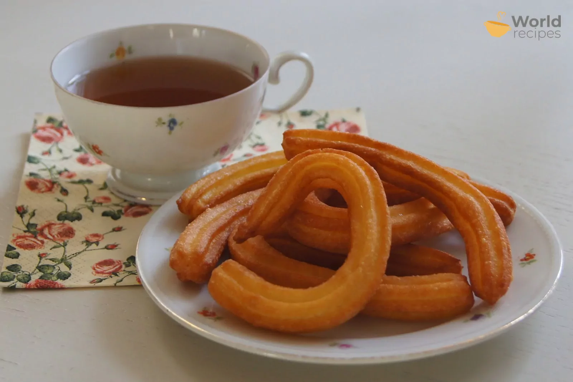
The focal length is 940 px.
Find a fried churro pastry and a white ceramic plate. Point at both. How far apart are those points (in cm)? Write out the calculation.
Fried churro pastry: pixel (386, 294), depth ≈ 34.6 cm
White ceramic plate: pixel (357, 329), depth ≈ 34.8 cm
Offset across the image ≈ 1.7 cm
Depth offset = 34.8 − 34.6 = 0.2 cm
Straight-line distance = √(offset across the image² + depth offset²) = √(1.7² + 0.2²) = 1.7 cm
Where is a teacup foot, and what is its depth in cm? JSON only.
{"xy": [153, 184], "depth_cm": 45.7}
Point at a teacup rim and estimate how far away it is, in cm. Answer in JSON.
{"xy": [158, 24], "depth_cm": 50.3}
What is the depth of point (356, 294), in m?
0.336
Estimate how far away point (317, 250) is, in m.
0.379
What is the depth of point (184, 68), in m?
0.495
